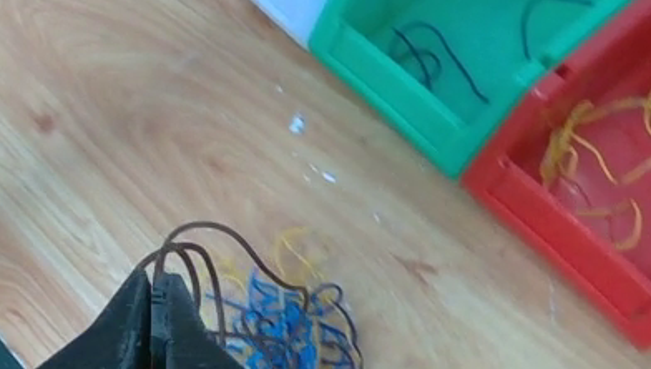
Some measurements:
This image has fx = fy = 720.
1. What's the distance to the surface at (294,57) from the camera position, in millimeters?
about 474 mm
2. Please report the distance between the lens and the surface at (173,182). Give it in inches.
about 17.5 in
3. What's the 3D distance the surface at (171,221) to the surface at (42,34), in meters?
about 0.186 m
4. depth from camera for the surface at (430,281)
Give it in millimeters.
about 413 mm
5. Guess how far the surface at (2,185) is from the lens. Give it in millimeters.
about 452 mm
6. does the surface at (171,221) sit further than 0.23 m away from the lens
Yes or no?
yes
